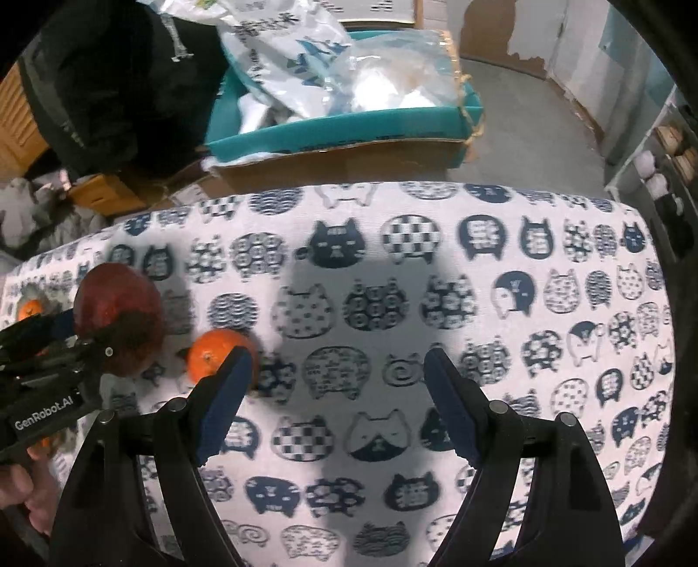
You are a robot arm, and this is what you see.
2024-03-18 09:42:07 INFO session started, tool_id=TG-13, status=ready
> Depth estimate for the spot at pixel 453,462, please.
Around 139 millimetres.
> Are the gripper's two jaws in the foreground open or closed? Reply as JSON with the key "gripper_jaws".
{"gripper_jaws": "open"}
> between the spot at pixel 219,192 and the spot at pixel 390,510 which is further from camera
The spot at pixel 219,192.
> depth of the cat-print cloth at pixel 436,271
Around 173 millimetres.
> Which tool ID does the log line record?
The log line records the tool ID TG-13.
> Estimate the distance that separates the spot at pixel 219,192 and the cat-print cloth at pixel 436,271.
Around 532 millimetres.
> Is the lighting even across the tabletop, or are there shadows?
It isn't even, as a soft shadow falls down the middle of the tabletop.
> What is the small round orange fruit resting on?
It is resting on a white cloth patterned with dark blue cats.
